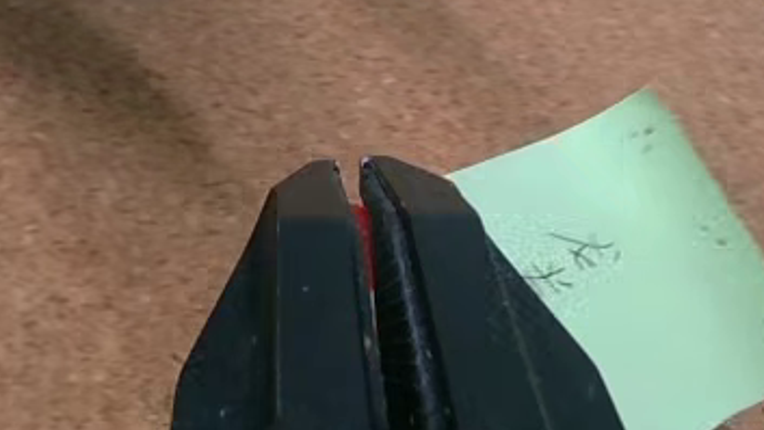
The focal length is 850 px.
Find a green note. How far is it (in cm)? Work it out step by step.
Position in the image: (641, 275)
Opposite edges: (554, 136), (737, 412)
Size in the image = sqrt((737 - 554)**2 + (412 - 136)**2) = 331 px
Real size ~ 5.3 cm
Depth = focal length * real size / size in the image = 850 * 5.3 / 331 = 13.6 cm
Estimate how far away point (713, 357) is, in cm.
13.5
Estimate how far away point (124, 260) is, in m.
0.16
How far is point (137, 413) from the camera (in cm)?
14.6
